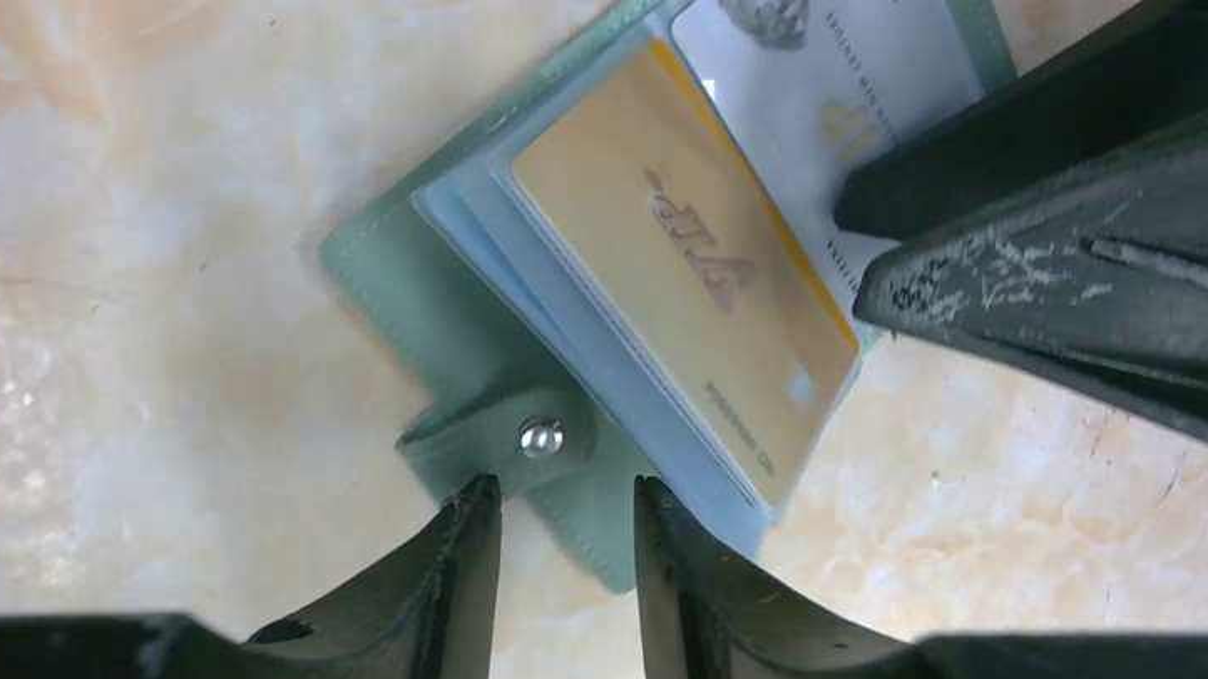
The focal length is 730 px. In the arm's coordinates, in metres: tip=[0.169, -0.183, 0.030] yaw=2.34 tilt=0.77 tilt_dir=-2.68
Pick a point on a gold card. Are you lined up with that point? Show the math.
Gold card: at (634, 176)
Where the gripper would land, going straight down: (548, 479)
Gap right in the picture ≈ 0.012 m
Gap up in the picture ≈ 0.062 m
Picture right, in the arm's axes = (cos(yaw), sin(yaw)) = (cos(2.34), sin(2.34)) = (-0.696, 0.718)
Picture up, in the arm's axes = (-sin(yaw), cos(yaw)) = (-0.718, -0.696)
Move = gap right * picture right + gap up * picture up = 0.012 * (-0.696, 0.718) + 0.062 * (-0.718, -0.696) = (-0.053, -0.035) m
New position = tip + move = (0.169, -0.183) + (-0.053, -0.035) = (0.116, -0.218) m
Distance to move = sqrt((-0.053)^2 + (-0.035)^2) = 0.064 m
Lined up (within 0.02 m)? 0.064 >= 0.02, so no
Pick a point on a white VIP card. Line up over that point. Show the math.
White VIP card: at (832, 76)
Where the gripper would land, going straight down: (548, 479)
Gap right in the picture ≈ 0.065 m
Gap up in the picture ≈ 0.090 m
Picture right, in the arm's axes = (cos(yaw), sin(yaw)) = (cos(2.34), sin(2.34)) = (-0.696, 0.718)
Picture up, in the arm's axes = (-sin(yaw), cos(yaw)) = (-0.718, -0.696)
Move = gap right * picture right + gap up * picture up = 0.065 * (-0.696, 0.718) + 0.090 * (-0.718, -0.696) = (-0.110, -0.016) m
New position = tip + move = (0.169, -0.183) + (-0.110, -0.016) = (0.059, -0.199) m
Distance to move = sqrt((-0.110)^2 + (-0.016)^2) = 0.111 m
Lined up already (within 0.02 m)? 0.111 >= 0.02, so no
